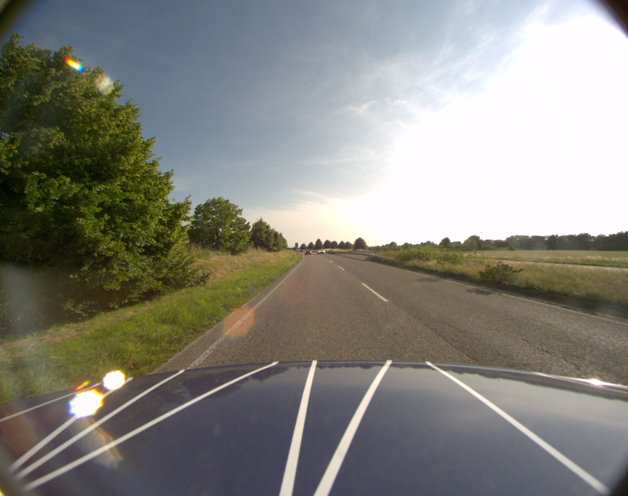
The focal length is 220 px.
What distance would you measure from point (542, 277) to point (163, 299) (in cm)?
1331

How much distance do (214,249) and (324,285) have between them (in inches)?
531

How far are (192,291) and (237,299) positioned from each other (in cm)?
355

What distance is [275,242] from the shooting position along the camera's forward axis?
35928 mm

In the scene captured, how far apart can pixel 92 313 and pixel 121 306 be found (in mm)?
565

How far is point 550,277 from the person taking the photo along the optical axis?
287 inches

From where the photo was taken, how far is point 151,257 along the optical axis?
9.10 metres

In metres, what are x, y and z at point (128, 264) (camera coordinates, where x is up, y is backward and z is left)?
(-0.42, -6.45, 5.48)

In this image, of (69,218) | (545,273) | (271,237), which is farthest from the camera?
(271,237)

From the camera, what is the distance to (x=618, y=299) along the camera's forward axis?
481 cm

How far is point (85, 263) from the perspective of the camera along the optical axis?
5.40 metres

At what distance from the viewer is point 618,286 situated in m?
5.58

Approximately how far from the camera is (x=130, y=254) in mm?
7210

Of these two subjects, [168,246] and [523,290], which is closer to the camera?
[523,290]

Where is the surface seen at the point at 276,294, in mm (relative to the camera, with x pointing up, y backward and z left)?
(-1662, -8405, 1493)

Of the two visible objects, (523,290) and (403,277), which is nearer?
(523,290)

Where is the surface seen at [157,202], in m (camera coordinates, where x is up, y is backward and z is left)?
(1.63, -7.45, 5.35)

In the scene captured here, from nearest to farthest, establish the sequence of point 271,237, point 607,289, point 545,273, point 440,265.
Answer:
point 607,289, point 545,273, point 440,265, point 271,237

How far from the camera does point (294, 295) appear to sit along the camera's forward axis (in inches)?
316

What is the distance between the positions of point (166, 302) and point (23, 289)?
326 centimetres

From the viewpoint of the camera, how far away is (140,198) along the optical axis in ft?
24.2

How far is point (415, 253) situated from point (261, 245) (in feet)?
78.9

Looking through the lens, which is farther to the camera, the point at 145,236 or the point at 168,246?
the point at 168,246
